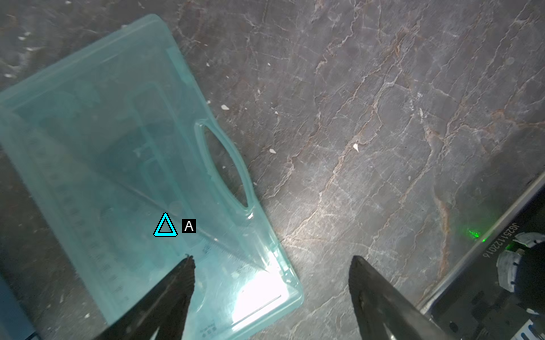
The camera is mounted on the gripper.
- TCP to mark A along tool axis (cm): 6.6
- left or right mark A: left
